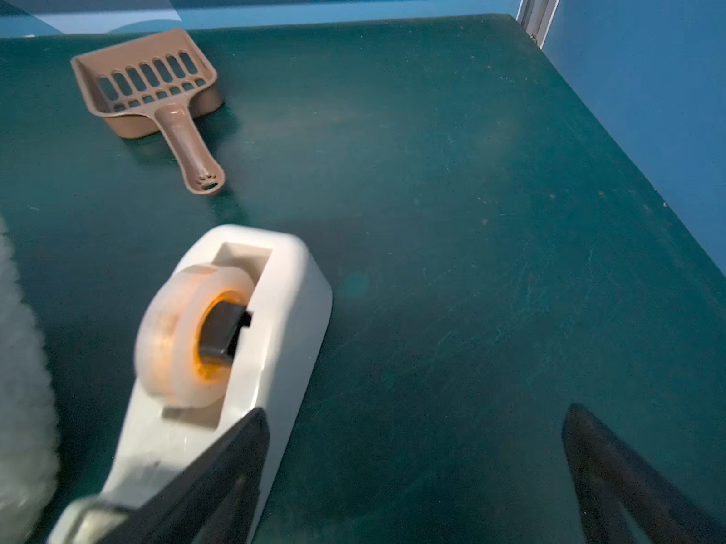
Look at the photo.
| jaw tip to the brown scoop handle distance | 209 millimeters |
